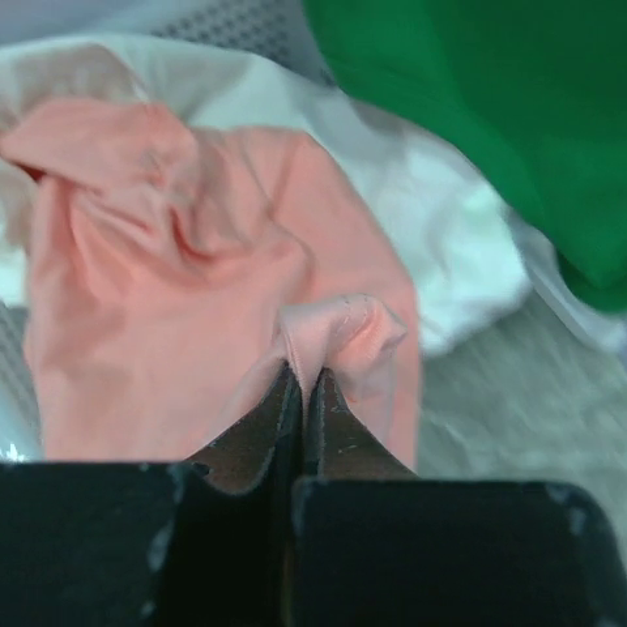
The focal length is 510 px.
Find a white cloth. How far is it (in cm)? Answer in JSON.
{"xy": [439, 222], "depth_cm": 32.5}
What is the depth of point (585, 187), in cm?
26.6
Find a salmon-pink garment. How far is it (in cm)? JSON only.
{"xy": [179, 261], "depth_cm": 29.8}
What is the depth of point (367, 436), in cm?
9.3
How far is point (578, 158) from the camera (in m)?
0.264
